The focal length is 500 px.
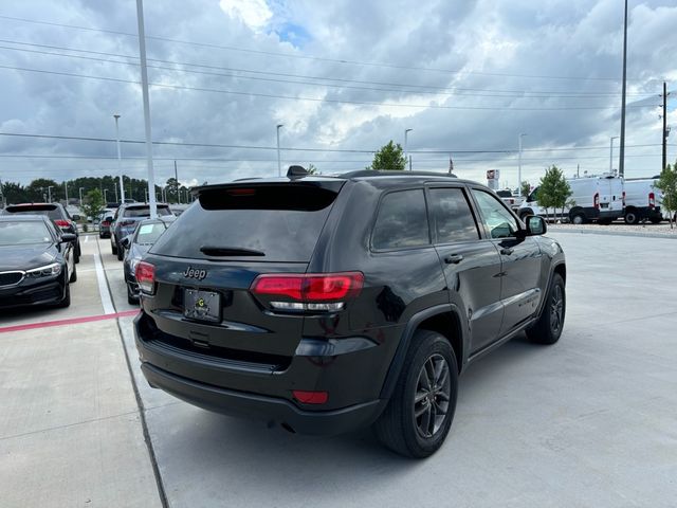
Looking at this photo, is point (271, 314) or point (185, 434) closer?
point (271, 314)

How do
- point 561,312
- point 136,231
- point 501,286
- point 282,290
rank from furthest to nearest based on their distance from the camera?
point 136,231 > point 561,312 > point 501,286 > point 282,290

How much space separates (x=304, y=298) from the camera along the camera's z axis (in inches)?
98.4

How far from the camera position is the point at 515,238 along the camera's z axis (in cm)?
444

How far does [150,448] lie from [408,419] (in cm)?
174

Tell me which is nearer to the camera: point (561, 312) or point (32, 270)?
point (561, 312)

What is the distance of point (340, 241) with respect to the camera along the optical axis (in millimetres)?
2637

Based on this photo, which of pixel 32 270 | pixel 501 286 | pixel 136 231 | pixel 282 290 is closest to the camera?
pixel 282 290

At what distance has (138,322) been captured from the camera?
3.44 meters

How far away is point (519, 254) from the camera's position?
14.6 feet

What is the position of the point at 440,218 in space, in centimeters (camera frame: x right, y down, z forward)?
(72, -25, 352)

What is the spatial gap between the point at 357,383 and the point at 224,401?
2.44ft

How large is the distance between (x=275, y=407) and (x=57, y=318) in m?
5.82

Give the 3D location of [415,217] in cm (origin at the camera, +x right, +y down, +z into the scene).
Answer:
(50, -24, 328)

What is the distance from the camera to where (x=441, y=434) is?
318 centimetres

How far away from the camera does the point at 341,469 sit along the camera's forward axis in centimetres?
299

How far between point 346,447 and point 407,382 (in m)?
0.75

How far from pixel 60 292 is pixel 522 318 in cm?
639

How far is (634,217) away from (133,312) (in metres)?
25.7

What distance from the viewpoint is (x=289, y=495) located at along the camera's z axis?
8.98 feet

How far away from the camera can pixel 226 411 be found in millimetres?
2742

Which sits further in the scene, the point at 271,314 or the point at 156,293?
the point at 156,293

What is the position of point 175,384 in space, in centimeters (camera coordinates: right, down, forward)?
(-98, 78, 297)
